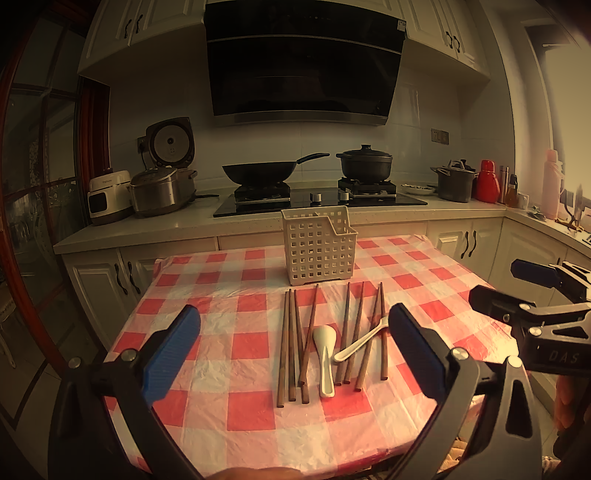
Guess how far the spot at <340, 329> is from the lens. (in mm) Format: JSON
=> {"result_mm": 346}
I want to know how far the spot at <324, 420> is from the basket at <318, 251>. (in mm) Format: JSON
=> {"result_mm": 321}
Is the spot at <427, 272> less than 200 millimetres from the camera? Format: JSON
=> {"result": false}
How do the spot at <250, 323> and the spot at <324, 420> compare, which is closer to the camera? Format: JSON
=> {"result": "spot at <324, 420>"}
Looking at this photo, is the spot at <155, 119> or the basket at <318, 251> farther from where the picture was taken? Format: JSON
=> {"result": "spot at <155, 119>"}
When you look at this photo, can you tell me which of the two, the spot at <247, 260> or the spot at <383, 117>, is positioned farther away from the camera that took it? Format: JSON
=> {"result": "spot at <383, 117>"}
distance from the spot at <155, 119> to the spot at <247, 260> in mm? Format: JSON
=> {"result_mm": 1045}
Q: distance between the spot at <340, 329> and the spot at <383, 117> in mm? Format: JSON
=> {"result_mm": 1156}
